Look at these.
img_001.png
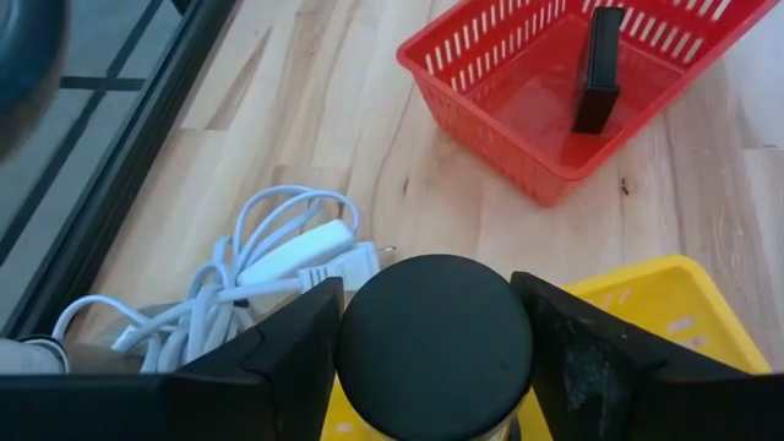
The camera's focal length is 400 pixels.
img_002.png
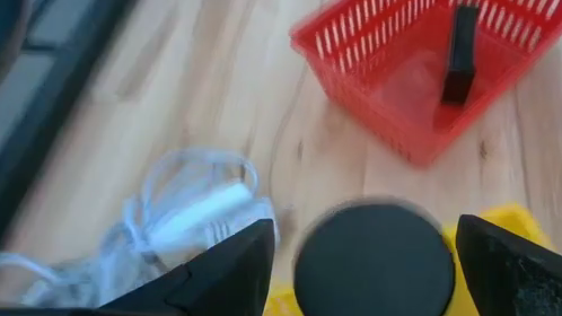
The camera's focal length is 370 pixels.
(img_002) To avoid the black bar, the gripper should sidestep right.
